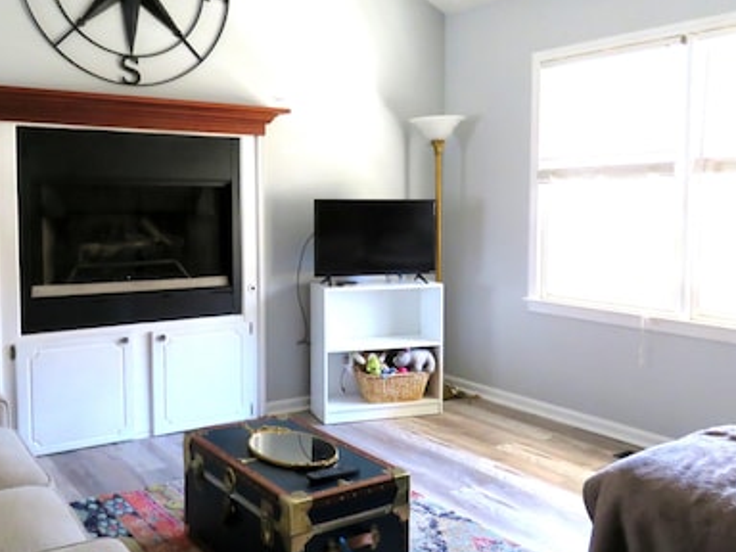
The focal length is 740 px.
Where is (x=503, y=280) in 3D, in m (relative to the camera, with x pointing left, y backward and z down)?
(-0.85, -4.67, 0.03)

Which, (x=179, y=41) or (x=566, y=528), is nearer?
(x=566, y=528)

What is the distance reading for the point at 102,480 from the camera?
11.3 feet

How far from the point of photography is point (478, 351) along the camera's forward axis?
4896mm

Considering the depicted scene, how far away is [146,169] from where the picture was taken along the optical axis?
3.92 meters

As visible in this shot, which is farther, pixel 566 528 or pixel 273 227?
pixel 273 227

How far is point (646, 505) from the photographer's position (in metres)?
2.21

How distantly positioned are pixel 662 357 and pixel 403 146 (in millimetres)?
2103

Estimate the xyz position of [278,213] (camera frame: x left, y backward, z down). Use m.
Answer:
(0.53, -4.42, -0.38)

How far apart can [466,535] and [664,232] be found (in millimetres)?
1916

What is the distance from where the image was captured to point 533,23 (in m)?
4.36

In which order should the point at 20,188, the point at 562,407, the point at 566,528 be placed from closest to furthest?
the point at 566,528 → the point at 20,188 → the point at 562,407

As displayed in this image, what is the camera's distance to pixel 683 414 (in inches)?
147

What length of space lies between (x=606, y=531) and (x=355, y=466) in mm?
807

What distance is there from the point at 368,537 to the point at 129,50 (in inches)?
110

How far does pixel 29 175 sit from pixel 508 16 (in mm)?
2910

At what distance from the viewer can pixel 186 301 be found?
4096 millimetres

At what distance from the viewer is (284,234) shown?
14.6 feet

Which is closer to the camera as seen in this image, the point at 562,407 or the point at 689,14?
the point at 689,14

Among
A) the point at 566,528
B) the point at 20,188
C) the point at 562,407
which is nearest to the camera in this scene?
the point at 566,528

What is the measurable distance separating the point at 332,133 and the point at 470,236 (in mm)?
1142

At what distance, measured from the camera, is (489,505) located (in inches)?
125

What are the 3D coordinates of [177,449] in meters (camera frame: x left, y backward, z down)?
(0.98, -3.84, 0.89)
